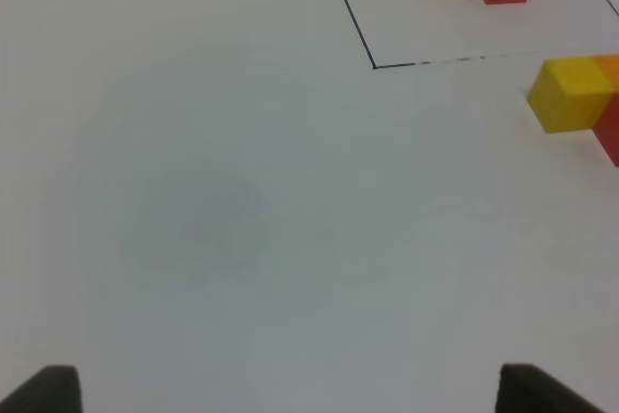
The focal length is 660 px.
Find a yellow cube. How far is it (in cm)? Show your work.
Location: (571, 92)
Edges: (568, 59), (575, 129)
Size in pixels = √((575 − 568)² + (129 − 59)²) = 70 px
True size ≈ 5.2 cm
Depth = focal length × true size / size in pixels = 660 × 5.2 / 70 = 49.0 cm
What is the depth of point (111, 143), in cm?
48.4
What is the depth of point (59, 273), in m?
0.415
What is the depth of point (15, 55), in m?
0.538
